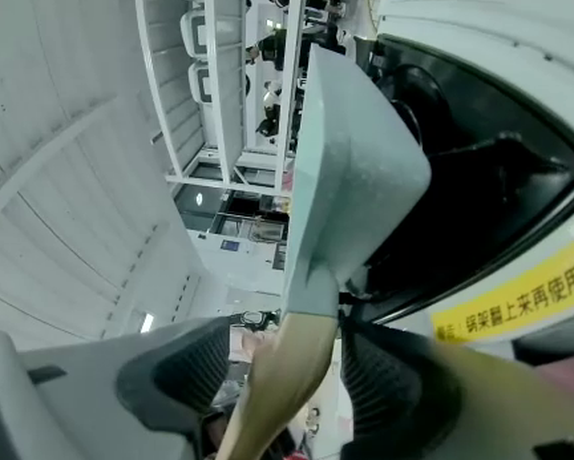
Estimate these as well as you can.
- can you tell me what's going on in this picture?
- a gripper is holding a pale green spatula-like tool by its wooden handle next to a dark, rounded opening with a yellow label by it, with a white-walled room and metal racks behind.
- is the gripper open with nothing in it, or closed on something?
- closed on something
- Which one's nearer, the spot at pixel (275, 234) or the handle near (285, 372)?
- It's the handle near (285, 372).
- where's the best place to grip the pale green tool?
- by its wooden handle
